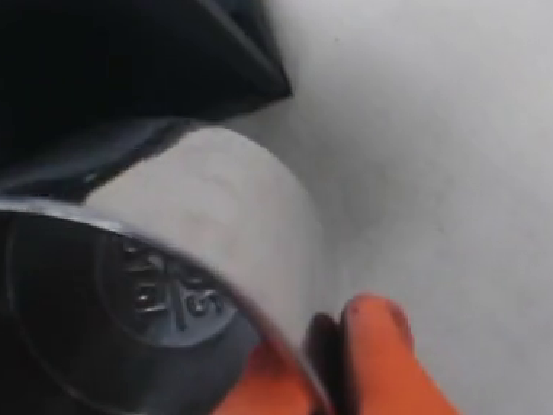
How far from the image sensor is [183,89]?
36.0cm

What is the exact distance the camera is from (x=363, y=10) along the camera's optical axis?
13.57 inches

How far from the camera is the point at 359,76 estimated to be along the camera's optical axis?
0.342 metres

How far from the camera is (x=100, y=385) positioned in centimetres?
16.3

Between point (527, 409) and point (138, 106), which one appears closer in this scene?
point (527, 409)

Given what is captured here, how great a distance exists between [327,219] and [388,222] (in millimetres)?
29

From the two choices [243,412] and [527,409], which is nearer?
[243,412]

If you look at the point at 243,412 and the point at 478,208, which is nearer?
the point at 243,412

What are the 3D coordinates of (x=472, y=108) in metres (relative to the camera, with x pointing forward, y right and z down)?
(0.322, 0.090, -0.046)

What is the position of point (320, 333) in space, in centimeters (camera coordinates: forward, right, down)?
(10.3, 0.6, 1.8)

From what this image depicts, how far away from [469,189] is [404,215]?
0.105 feet

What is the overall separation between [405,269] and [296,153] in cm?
7.7

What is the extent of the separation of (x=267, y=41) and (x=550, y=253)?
0.164 meters

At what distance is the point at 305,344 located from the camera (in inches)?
3.75

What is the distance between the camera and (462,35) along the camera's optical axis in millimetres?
327

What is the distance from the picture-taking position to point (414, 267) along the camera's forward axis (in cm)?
32.3

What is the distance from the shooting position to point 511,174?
0.314 meters

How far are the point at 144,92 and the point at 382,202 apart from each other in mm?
132

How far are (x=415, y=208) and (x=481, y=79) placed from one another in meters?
0.067

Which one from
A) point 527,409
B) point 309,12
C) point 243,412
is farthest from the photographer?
point 309,12

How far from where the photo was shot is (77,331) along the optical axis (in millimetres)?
163

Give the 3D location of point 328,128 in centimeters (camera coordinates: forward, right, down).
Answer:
(34.4, 2.5, -3.8)

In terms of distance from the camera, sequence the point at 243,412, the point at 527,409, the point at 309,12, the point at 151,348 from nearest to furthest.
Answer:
the point at 243,412 → the point at 151,348 → the point at 527,409 → the point at 309,12
